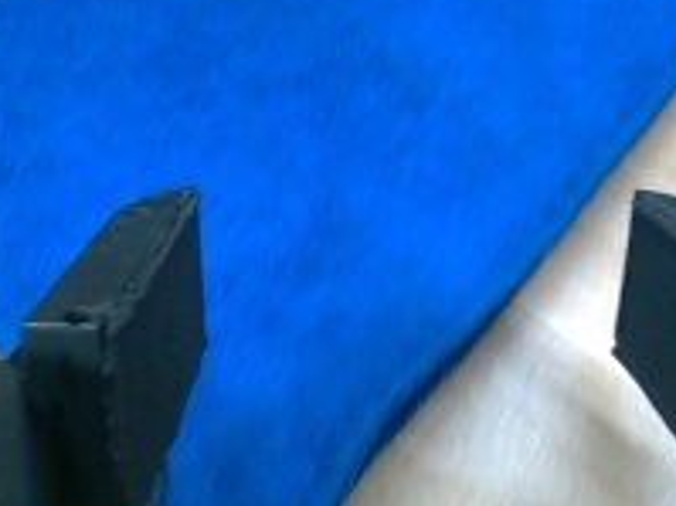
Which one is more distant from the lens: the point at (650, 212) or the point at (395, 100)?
The point at (395, 100).
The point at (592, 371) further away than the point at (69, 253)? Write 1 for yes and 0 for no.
0
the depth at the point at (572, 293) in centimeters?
Roughly 14 cm.
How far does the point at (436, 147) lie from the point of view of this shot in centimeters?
Roughly 15 cm.
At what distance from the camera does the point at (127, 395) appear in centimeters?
Roughly 7 cm.
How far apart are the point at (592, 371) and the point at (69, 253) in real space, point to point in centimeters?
Roughly 10 cm.
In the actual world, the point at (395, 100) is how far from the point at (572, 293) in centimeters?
Roughly 5 cm.
